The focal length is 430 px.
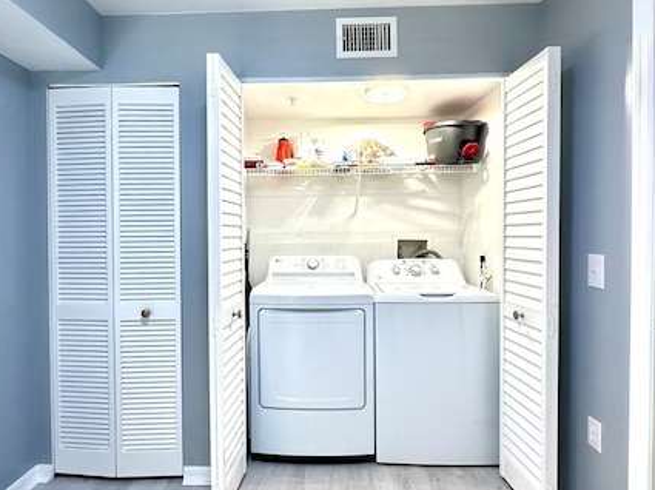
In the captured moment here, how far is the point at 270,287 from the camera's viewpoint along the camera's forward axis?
2.52m

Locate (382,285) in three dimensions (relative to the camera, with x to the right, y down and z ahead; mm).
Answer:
(332, 249, 2619)

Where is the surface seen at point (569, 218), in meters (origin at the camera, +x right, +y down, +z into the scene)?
(1.08, -0.12, 1.97)

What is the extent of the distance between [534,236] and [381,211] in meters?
1.20

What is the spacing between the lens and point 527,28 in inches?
88.5

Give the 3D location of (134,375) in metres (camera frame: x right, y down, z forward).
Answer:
(-1.01, 0.68, 2.17)

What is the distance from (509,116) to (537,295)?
0.89 m

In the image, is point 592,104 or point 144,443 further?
point 144,443

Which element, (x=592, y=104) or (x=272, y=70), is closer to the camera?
(x=592, y=104)

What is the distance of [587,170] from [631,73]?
1.30 feet

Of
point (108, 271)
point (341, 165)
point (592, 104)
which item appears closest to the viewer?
point (592, 104)

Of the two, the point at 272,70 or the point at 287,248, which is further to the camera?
the point at 287,248

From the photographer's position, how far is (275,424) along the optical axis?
234 cm

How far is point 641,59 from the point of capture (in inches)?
58.9

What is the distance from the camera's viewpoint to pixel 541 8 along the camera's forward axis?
2216 mm

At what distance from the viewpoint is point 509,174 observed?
7.12ft

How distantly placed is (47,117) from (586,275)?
8.82ft

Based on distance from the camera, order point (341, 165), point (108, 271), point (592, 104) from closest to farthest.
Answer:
point (592, 104) < point (108, 271) < point (341, 165)

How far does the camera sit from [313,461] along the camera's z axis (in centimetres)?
238

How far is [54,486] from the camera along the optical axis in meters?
2.12

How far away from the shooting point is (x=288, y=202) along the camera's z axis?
298cm

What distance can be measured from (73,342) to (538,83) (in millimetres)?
2561

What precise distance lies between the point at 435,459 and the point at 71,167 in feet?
8.12
